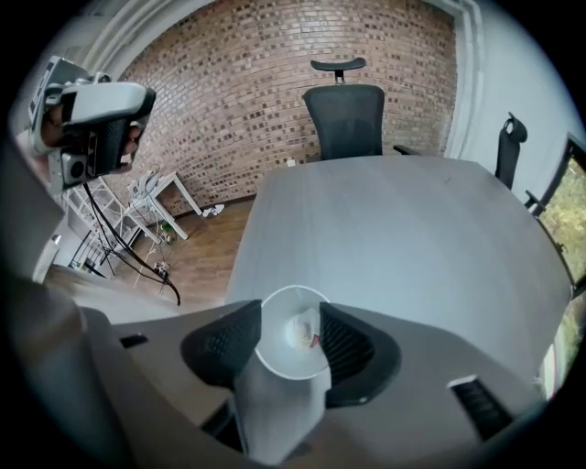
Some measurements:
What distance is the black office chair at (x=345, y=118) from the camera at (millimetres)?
Its depth is about 687 mm.
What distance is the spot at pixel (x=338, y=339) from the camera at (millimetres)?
Its depth is about 70 mm.
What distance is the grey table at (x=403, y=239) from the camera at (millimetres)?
Its depth is about 226 mm.
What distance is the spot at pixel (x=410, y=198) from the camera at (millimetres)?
Its depth is about 287 mm.
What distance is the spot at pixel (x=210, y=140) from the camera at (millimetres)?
Its depth is about 1287 mm.
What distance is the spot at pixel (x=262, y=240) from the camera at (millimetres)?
Its depth is about 298 mm.
